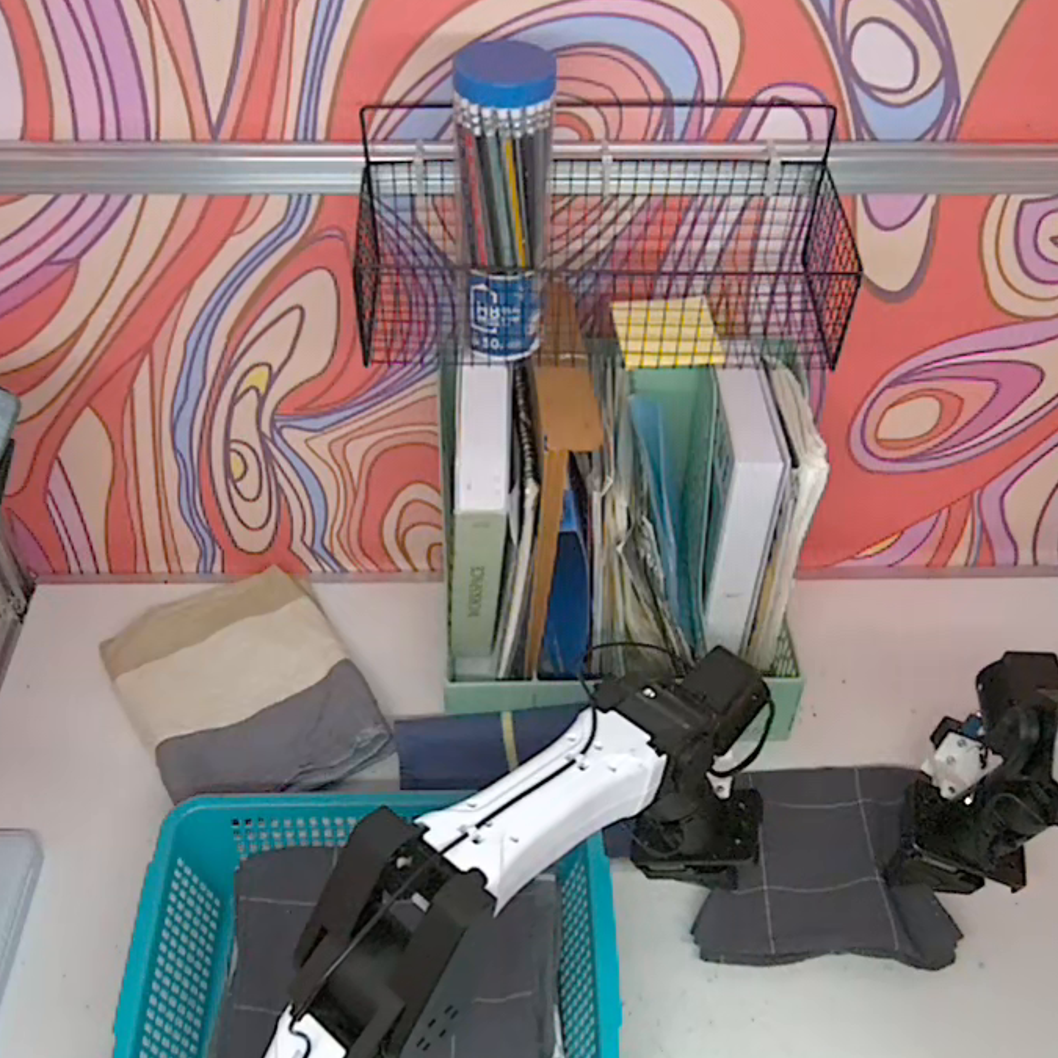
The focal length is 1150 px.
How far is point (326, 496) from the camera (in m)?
1.187
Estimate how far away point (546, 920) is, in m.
0.930
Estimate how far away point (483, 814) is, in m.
0.664
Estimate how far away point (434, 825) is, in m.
0.652
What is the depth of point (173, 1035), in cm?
86.0
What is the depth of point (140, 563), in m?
1.252
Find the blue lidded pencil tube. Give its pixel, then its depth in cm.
(502, 190), 76.6 cm
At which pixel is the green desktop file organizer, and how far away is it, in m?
(618, 511), 0.956 m
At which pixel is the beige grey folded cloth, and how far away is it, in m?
(250, 684), 1.123 m
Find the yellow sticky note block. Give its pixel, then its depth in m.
(685, 334), 0.940 m
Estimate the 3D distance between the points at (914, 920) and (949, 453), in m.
0.493
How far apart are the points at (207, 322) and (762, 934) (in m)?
0.727
